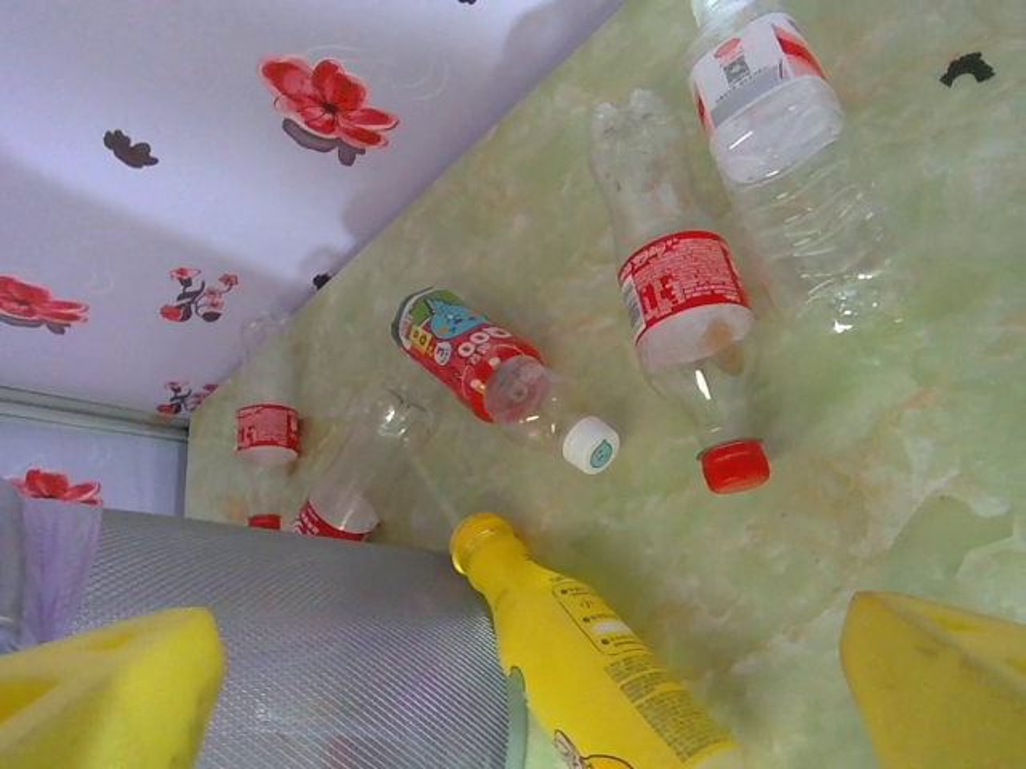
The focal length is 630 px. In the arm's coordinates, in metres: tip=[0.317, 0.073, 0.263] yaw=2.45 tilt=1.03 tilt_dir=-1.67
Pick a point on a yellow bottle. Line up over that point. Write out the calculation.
Yellow bottle: at (595, 660)
Going straight down, the gripper lands at: (931, 614)
Gap right in the image ≈ -0.131 m
Gap up in the image ≈ -0.018 m
Image right, in the arm's axes = (cos(yaw), sin(yaw)) = (cos(2.45), sin(2.45)) = (-0.770, 0.638)
Image up, in the arm's axes = (-sin(yaw), cos(yaw)) = (-0.638, -0.770)
Move = gap right × image right + gap up × image up = -0.131 × (-0.770, 0.638) + (-0.018) × (-0.638, -0.770) = (0.112, -0.070) m
Goal = tip + move = (0.317, 0.073) + (0.112, -0.070) = (0.429, 0.003) m
Length of the move = √(0.112² + (-0.070)²) = 0.132 m
Already lined up (within 0.02 m)? 0.132 ≥ 0.02, so no
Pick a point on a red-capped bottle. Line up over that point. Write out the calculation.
Red-capped bottle: at (690, 313)
Going straight down, the gripper lands at: (931, 614)
Gap right in the image ≈ -0.060 m
Gap up in the image ≈ 0.142 m
Image right, in the arm's axes = (cos(yaw), sin(yaw)) = (cos(2.45), sin(2.45)) = (-0.770, 0.638)
Image up, in the arm's axes = (-sin(yaw), cos(yaw)) = (-0.638, -0.770)
Move = gap right × image right + gap up × image up = -0.060 × (-0.770, 0.638) + 0.142 × (-0.638, -0.770) = (-0.044, -0.148) m
Goal = tip + move = (0.317, 0.073) + (-0.044, -0.148) = (0.273, -0.075) m
Length of the move = √((-0.044)² + (-0.148)²) = 0.154 m
Already lined up (within 0.02 m)? 0.154 ≥ 0.02, so no
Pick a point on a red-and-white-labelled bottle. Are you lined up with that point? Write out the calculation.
Red-and-white-labelled bottle: at (781, 120)
Going straight down, the gripper lands at: (931, 614)
Gap right in the image ≈ 0.000 m
Gap up in the image ≈ 0.224 m
Image right, in the arm's axes = (cos(yaw), sin(yaw)) = (cos(2.45), sin(2.45)) = (-0.770, 0.638)
Image up, in the arm's axes = (-sin(yaw), cos(yaw)) = (-0.638, -0.770)
Move = gap right × image right + gap up × image up = 0.000 × (-0.770, 0.638) + 0.224 × (-0.638, -0.770) = (-0.143, -0.172) m
Goal = tip + move = (0.317, 0.073) + (-0.143, -0.172) = (0.174, -0.099) m
Length of the move = √((-0.143)² + (-0.172)²) = 0.224 m
Lined up (within 0.02 m)? 0.224 ≥ 0.02, so no
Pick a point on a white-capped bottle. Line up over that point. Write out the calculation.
White-capped bottle: at (481, 361)
Going straight down, the gripper lands at: (931, 614)
Gap right in the image ≈ -0.204 m
Gap up in the image ≈ 0.159 m
Image right, in the arm's axes = (cos(yaw), sin(yaw)) = (cos(2.45), sin(2.45)) = (-0.770, 0.638)
Image up, in the arm's axes = (-sin(yaw), cos(yaw)) = (-0.638, -0.770)
Move = gap right × image right + gap up × image up = -0.204 × (-0.770, 0.638) + 0.159 × (-0.638, -0.770) = (0.056, -0.253) m
Goal = tip + move = (0.317, 0.073) + (0.056, -0.253) = (0.373, -0.180) m
Length of the move = √(0.056² + (-0.253)²) = 0.259 m
Already lined up (within 0.02 m)? 0.259 ≥ 0.02, so no
